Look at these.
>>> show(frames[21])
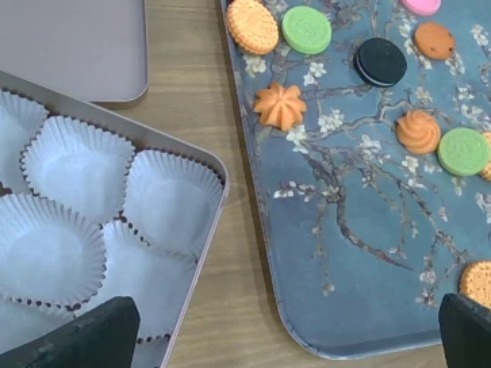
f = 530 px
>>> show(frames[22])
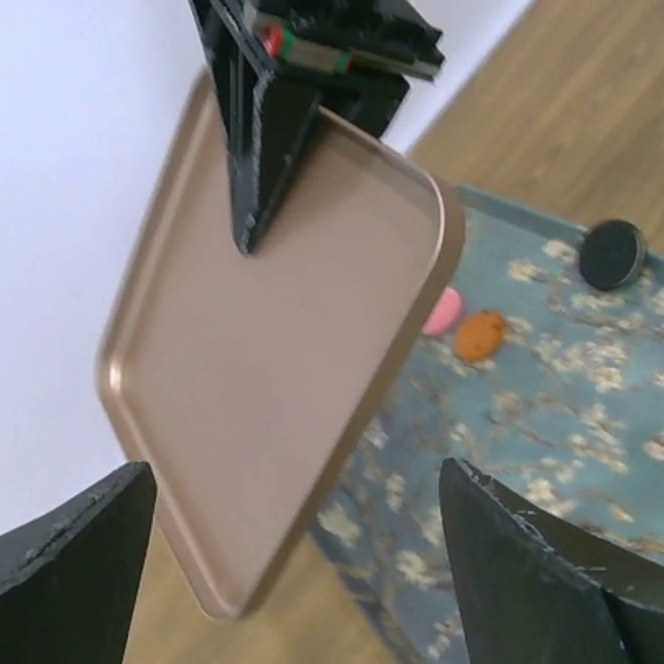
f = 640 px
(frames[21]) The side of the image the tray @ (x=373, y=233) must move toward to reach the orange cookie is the right.
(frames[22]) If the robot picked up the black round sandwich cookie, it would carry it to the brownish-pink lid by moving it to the left in the frame.
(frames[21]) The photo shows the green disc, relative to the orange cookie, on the left.
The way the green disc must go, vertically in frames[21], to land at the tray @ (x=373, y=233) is down.
